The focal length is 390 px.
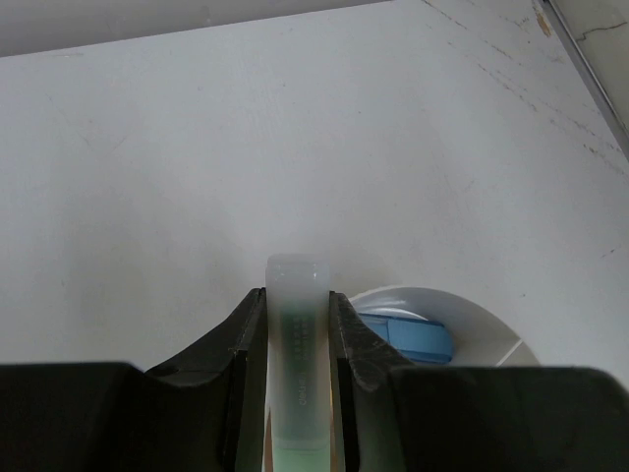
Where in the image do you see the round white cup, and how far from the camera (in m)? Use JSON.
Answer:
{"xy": [480, 318], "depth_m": 0.215}

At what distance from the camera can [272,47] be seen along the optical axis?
35.0 cm

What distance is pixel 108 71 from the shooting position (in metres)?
0.33

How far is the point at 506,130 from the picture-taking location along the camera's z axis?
1.150ft

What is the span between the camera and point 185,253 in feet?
0.96

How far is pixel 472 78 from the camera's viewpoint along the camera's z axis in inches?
14.28

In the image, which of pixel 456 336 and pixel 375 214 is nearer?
pixel 456 336

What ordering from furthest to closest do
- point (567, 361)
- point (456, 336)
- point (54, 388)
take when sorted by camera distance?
point (567, 361) > point (456, 336) > point (54, 388)

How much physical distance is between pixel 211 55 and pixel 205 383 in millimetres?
358

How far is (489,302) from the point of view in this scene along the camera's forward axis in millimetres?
305

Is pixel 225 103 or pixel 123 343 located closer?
pixel 123 343

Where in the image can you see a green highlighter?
(295, 364)

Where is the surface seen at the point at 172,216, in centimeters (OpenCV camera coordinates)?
(-11.2, -1.9, 29.8)

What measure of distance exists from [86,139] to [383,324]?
27.3 centimetres

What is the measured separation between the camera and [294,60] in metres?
0.35

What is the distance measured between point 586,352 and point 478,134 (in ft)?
0.66

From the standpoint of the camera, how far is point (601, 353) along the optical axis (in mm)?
304

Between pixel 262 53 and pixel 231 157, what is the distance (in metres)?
0.11

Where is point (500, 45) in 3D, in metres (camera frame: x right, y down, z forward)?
(0.182, -0.194, 0.377)
